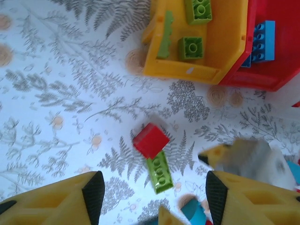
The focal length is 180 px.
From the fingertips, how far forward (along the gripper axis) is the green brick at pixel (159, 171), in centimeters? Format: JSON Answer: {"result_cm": 14.8}
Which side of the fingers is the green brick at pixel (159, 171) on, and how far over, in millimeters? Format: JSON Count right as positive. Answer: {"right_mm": 10}
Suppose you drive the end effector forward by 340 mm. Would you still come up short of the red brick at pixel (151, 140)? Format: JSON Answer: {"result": false}
